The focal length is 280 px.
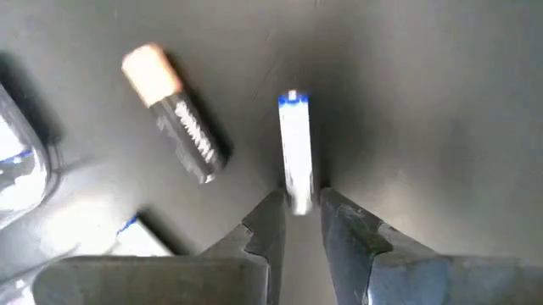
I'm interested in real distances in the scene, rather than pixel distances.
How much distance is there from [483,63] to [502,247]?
7.5 cm

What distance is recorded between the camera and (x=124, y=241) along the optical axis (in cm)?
12.3

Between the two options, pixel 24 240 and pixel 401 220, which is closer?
pixel 401 220

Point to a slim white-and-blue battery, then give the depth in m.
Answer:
(294, 148), 0.099 m

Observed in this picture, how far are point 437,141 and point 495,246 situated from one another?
0.053 meters

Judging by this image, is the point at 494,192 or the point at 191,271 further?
the point at 494,192

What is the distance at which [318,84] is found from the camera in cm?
9.6

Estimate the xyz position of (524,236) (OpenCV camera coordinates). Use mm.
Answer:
(99, 33, 107)

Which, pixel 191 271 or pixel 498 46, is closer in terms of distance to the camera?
pixel 191 271

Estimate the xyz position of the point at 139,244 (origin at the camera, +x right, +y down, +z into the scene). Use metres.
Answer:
(-0.059, 0.040, 0.120)

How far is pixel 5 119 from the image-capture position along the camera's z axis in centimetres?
10.4

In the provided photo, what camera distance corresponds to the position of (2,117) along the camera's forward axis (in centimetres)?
10.3

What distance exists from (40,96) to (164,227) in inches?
2.89

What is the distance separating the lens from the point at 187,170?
11.3cm

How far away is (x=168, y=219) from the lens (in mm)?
123

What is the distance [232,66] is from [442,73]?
71 millimetres

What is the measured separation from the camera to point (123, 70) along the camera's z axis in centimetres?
10.2

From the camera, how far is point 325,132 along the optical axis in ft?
0.334
